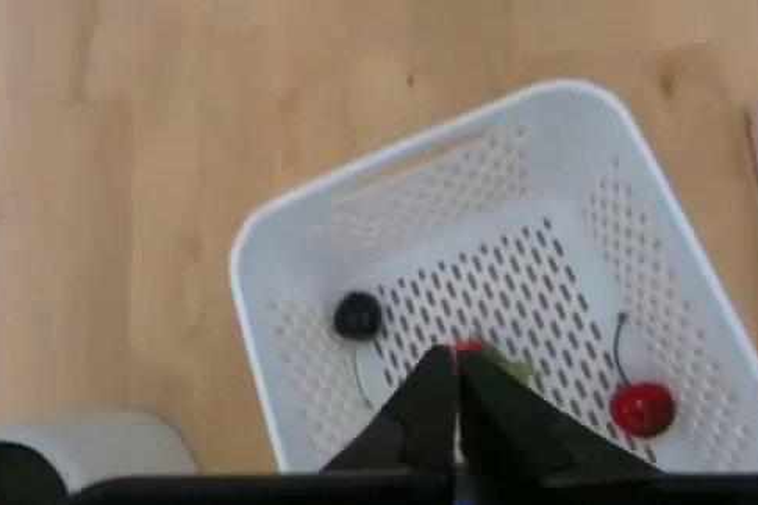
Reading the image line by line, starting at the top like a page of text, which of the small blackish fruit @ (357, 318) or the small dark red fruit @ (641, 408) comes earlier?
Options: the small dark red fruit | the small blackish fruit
the small blackish fruit
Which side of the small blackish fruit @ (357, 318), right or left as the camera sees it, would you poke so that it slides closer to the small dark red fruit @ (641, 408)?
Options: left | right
left
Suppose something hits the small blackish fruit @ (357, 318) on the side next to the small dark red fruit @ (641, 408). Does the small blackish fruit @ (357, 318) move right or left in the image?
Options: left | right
left
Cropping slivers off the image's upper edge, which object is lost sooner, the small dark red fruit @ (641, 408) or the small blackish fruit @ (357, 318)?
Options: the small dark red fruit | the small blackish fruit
the small blackish fruit
